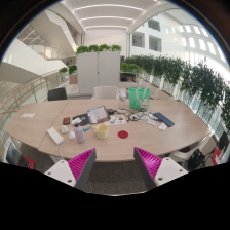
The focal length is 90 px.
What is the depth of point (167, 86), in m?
3.01
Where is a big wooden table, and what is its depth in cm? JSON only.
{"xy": [41, 128], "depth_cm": 69.7}
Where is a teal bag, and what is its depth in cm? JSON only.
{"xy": [139, 96], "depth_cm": 103.1}
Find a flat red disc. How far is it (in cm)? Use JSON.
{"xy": [123, 133], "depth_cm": 75.1}
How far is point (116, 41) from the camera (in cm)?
504.5
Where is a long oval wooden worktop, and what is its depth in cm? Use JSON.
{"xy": [41, 140], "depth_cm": 57.6}
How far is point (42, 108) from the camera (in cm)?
107.0
